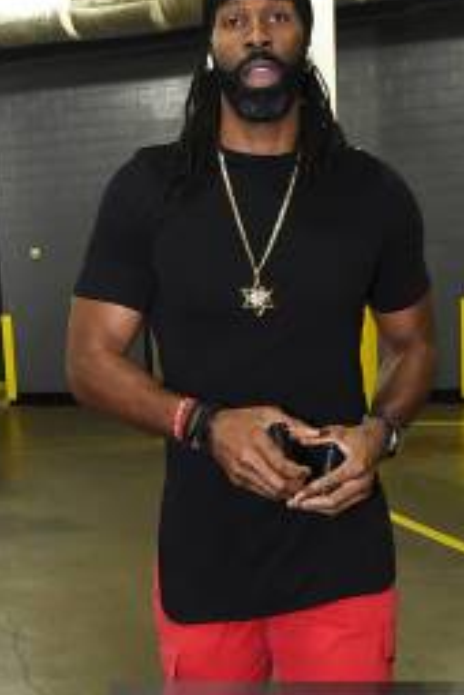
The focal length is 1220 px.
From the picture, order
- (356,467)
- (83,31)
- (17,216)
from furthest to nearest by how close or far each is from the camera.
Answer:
(17,216) → (83,31) → (356,467)

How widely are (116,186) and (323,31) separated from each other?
25.6ft

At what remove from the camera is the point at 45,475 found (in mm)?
9907

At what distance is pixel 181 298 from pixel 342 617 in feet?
2.03

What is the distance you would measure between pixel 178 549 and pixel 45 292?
43.3ft

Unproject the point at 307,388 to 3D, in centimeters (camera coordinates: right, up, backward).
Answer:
(13, -7, -212)

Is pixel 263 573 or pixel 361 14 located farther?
pixel 361 14

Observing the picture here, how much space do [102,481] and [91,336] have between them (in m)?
7.41

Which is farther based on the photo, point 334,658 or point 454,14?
point 454,14

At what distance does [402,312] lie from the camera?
227 centimetres

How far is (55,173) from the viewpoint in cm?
1499

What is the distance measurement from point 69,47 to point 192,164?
42.9 feet

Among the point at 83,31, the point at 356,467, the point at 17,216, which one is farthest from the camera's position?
the point at 17,216

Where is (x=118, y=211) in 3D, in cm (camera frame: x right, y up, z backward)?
(-20, 23, -215)

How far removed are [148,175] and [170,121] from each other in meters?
12.5

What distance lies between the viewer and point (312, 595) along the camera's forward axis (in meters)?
2.06

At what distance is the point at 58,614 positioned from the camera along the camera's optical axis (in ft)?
18.9

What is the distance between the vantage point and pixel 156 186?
2157mm

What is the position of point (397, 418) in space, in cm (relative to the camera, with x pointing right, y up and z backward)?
(30, -13, -220)

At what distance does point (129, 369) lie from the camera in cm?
218

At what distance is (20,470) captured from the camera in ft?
33.8

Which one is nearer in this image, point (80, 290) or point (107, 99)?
point (80, 290)
